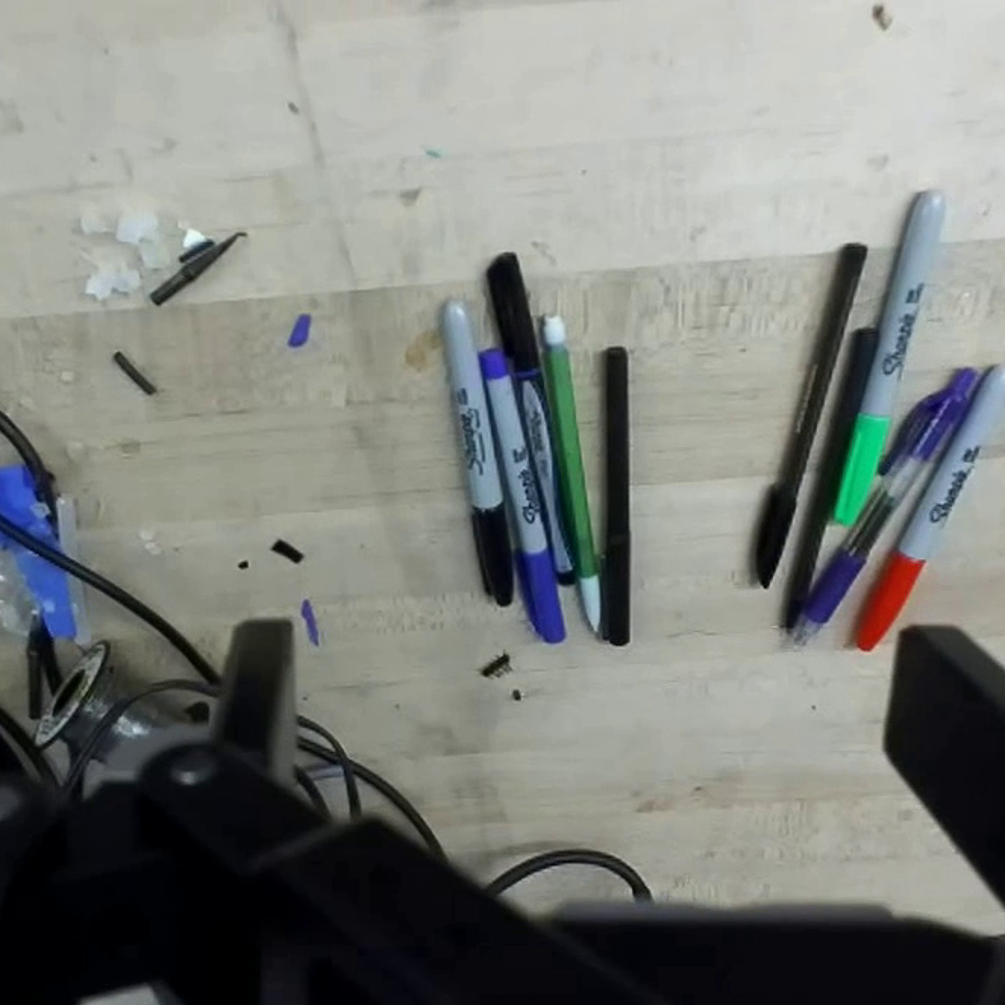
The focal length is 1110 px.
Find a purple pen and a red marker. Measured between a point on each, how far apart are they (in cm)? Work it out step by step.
Purple pen: at (931, 422), depth ≈ 45.0 cm
Red marker: at (910, 555), depth ≈ 47.5 cm
Difference in the image plane ≈ 5.4 cm
Depth difference = 47.5 − 45.0 = 2.5 cm
Distance = √(difference in the image plane² + depth difference²) = √(5.4² + 2.5²) = 6.0 cm
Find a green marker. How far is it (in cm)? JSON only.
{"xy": [560, 391], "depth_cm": 43.5}
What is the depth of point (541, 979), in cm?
7.7
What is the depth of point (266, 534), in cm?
47.1
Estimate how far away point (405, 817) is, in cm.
55.1
